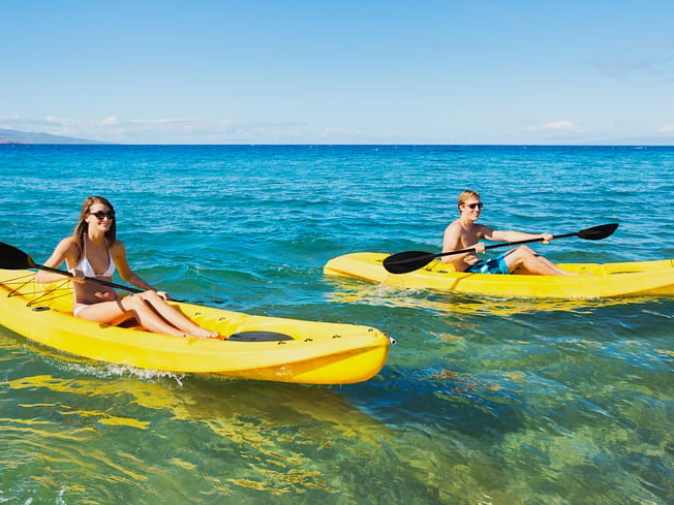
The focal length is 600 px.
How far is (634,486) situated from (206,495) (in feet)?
8.11

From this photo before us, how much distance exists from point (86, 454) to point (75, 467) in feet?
0.52

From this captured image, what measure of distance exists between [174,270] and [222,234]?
3.62 metres

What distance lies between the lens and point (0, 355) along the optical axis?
5748 millimetres

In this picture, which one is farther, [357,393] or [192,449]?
[357,393]

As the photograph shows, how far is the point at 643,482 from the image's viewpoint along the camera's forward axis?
337 cm

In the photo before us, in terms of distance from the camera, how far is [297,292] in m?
8.14

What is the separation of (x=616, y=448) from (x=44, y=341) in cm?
488

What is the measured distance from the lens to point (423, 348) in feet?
18.7

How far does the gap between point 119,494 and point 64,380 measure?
1.97 m

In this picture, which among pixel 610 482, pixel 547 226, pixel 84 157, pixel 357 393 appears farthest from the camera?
pixel 84 157

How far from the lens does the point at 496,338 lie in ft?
19.4

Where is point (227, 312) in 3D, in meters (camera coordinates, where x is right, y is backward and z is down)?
(-0.97, -5.47, 0.54)

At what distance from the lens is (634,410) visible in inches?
168

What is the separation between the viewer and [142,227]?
560 inches

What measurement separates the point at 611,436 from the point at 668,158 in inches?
2601

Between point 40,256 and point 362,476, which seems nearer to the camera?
point 362,476

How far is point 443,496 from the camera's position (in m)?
3.33

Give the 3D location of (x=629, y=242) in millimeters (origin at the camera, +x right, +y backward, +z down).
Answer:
(5962, -11812, -215)

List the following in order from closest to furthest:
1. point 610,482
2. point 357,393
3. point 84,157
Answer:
point 610,482
point 357,393
point 84,157

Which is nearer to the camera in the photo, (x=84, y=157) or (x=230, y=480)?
(x=230, y=480)

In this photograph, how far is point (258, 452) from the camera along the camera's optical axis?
3.88m

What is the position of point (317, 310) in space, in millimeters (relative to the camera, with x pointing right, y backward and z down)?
(-218, -7171, 691)
